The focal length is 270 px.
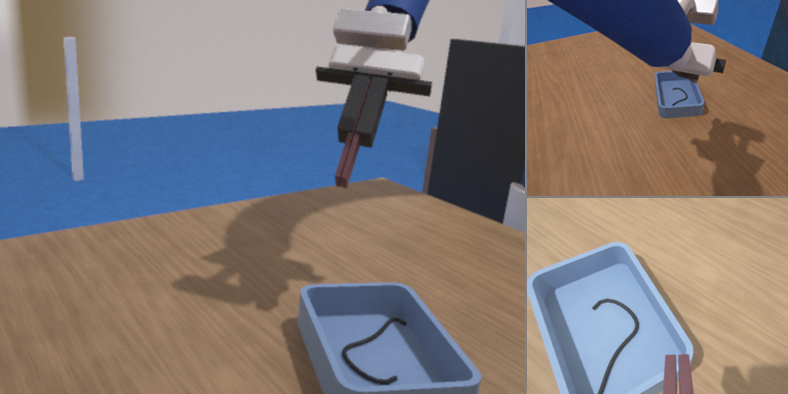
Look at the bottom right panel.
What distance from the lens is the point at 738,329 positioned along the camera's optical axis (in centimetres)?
26.3

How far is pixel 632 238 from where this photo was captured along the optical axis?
0.333 metres

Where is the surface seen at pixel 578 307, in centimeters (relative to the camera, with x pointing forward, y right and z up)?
(27.9, -8.0, -1.1)

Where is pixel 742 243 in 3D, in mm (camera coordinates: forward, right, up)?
(325, 107, 66)

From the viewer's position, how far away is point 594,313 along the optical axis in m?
0.275

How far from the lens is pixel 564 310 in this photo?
10.94 inches

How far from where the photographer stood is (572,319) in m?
0.272

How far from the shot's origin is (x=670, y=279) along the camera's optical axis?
298 mm

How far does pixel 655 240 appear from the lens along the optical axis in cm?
33.1

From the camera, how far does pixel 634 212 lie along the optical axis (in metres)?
0.359

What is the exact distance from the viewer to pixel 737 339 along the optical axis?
0.258 metres
